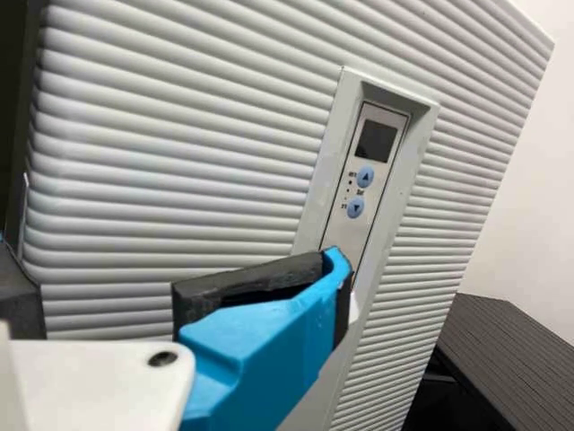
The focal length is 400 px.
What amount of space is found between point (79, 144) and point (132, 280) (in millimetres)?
62

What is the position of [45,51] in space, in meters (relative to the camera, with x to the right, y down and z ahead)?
(-0.082, -0.055, 0.139)

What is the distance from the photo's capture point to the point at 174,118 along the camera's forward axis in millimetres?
161

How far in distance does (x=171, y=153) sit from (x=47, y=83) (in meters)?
0.048

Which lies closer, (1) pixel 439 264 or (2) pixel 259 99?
(2) pixel 259 99

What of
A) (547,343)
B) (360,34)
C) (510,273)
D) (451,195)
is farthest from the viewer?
(510,273)

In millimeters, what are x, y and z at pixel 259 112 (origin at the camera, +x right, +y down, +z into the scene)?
(-11, -44, 178)

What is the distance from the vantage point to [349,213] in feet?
0.761

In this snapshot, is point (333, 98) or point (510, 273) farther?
point (510, 273)

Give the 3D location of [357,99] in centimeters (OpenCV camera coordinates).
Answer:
(3.7, -5.7, 20.3)

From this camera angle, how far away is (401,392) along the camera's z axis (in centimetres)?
33.9

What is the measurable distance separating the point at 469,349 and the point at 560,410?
0.090 m

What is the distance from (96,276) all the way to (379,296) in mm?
180

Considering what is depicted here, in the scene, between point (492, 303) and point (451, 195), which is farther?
point (492, 303)

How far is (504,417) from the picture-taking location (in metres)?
0.325

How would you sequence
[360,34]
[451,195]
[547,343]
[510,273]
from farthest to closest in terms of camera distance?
[510,273], [547,343], [451,195], [360,34]

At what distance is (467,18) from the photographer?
0.220 metres

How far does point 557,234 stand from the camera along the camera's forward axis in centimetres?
58.7

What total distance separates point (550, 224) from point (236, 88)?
0.577 m

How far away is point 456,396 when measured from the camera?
1.759 feet

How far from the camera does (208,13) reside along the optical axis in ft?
0.504

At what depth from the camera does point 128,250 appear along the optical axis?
172 mm

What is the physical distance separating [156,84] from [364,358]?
23.1 centimetres
